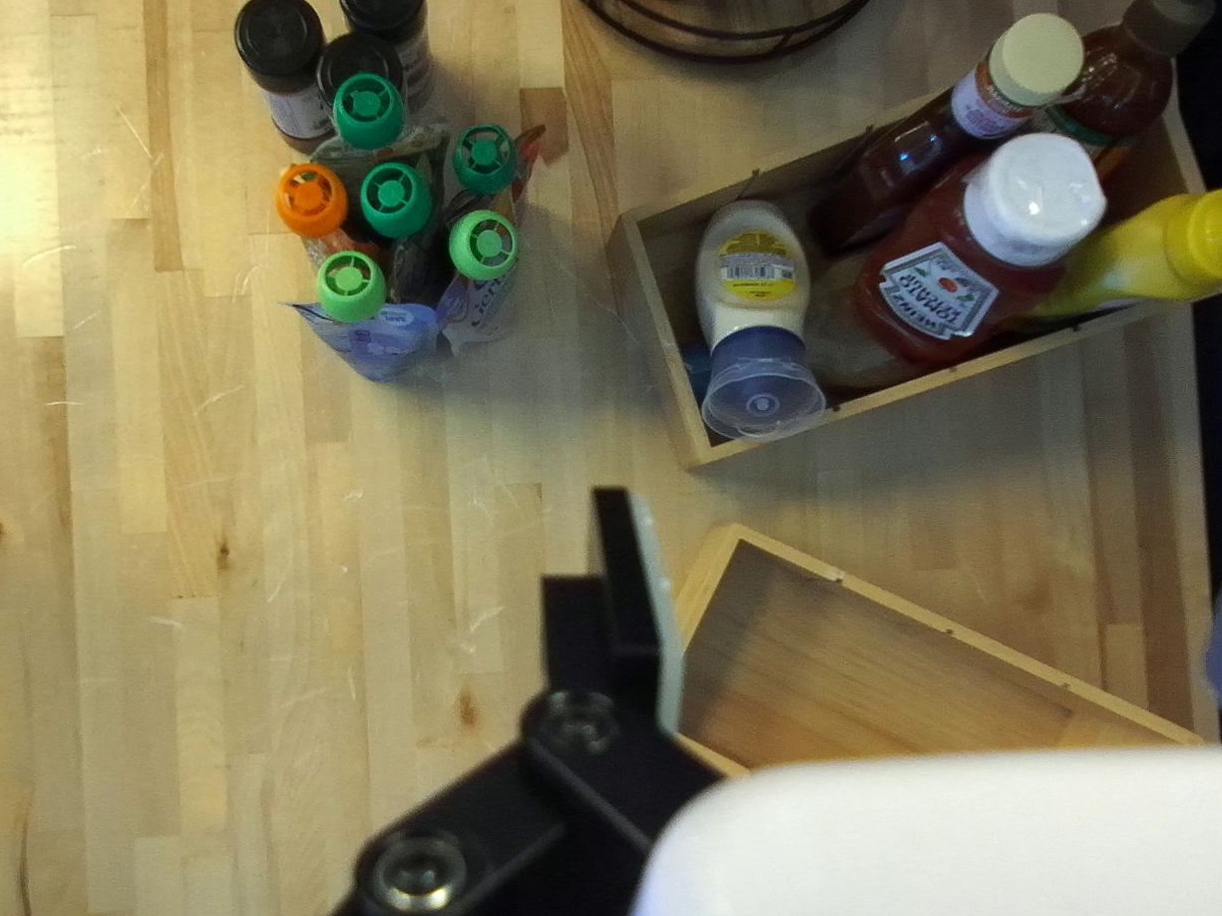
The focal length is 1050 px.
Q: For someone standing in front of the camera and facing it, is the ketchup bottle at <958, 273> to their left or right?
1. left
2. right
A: 1.
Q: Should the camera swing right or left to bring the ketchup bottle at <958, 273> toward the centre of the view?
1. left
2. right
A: 2.
